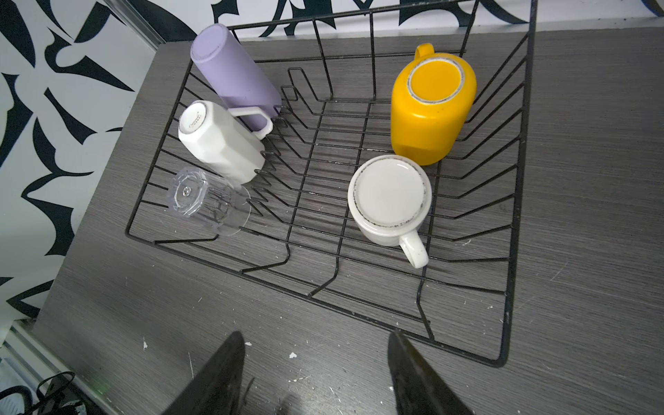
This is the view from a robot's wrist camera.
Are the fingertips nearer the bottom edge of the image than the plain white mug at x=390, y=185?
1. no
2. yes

2

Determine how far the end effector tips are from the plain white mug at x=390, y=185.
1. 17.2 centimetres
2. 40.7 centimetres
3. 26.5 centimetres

1

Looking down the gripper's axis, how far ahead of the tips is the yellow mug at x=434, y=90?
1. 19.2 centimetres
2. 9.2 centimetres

1

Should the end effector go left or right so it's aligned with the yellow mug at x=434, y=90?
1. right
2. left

1

